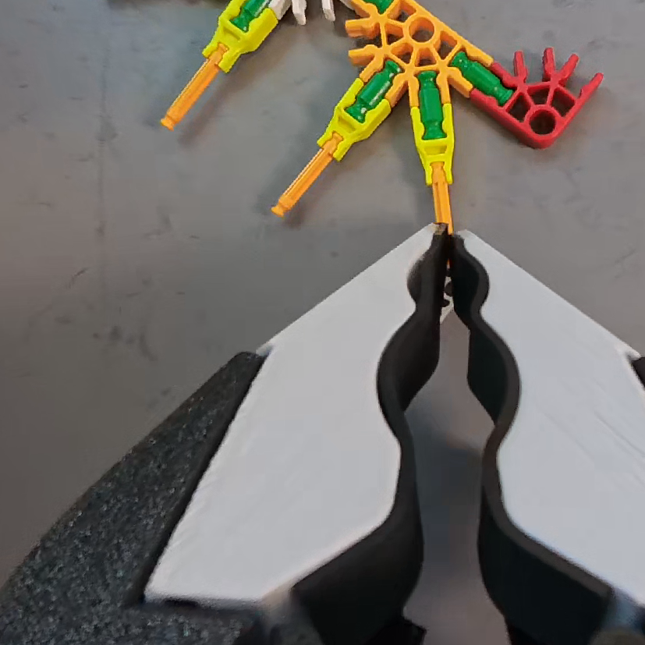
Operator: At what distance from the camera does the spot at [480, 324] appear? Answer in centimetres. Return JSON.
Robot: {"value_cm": 10.0}
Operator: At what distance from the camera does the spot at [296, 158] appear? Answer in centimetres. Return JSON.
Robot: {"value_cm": 16.6}
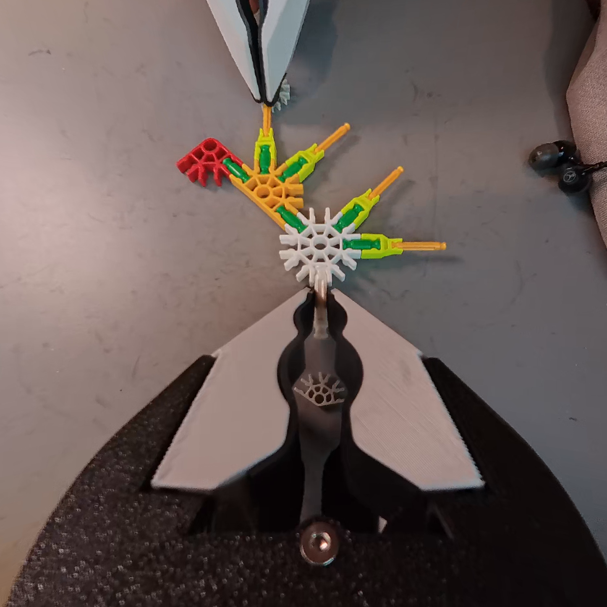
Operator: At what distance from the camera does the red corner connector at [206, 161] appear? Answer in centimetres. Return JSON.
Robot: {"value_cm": 17.9}
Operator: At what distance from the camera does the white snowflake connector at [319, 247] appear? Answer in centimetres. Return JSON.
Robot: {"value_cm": 16.3}
